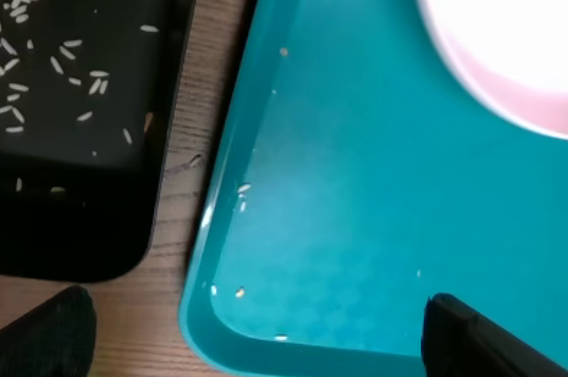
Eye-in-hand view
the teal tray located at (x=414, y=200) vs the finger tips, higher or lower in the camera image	higher
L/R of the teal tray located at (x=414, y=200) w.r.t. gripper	right
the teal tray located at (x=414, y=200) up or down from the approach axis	down
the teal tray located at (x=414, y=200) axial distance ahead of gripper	0.121 m
